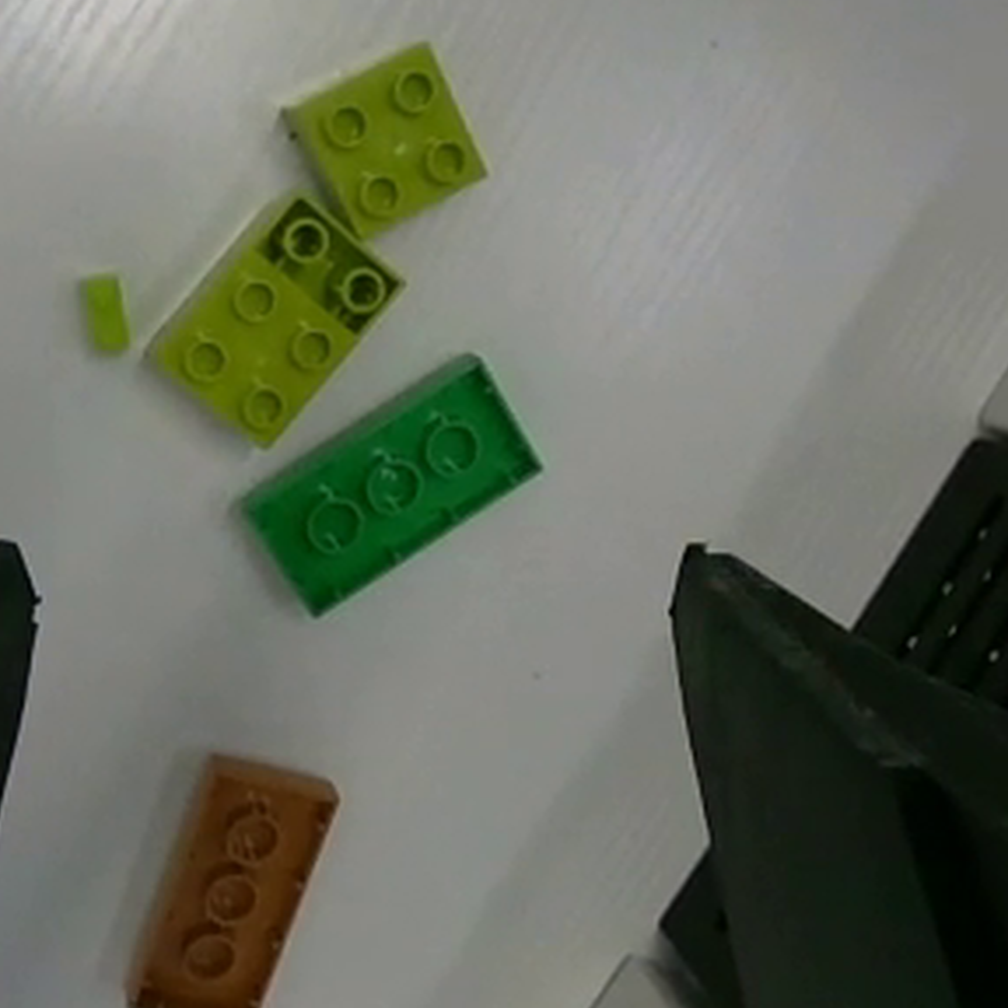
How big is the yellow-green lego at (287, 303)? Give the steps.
Real span ~ 4.7 cm
Edges: (205, 402), (346, 233)
Span in pixels = sqrt((346 - 205)**2 + (402 - 233)**2) = 220 px
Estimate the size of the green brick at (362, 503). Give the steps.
Real span ~ 6.3 cm
Edges: (274, 561), (506, 410)
Span in pixels = sqrt((506 - 274)**2 + (561 - 410)**2) = 277 px
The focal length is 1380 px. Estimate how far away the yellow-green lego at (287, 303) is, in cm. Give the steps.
Depth = focal length * real span / span in pixels = 1380 * 4.7 / 220 = 29.5 cm
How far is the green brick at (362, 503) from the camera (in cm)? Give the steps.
Depth = focal length * real span / span in pixels = 1380 * 6.3 / 277 = 31.4 cm
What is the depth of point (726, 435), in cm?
34.3
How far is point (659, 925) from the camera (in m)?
0.37
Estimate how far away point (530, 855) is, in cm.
35.4
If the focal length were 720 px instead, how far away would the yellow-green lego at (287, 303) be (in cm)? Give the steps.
Depth = focal length * real span / span in pixels = 720 * 4.7 / 220 = 15.4 cm
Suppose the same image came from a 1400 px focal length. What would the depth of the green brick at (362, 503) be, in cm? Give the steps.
Depth = focal length * real span / span in pixels = 1400 * 6.3 / 277 = 31.8 cm
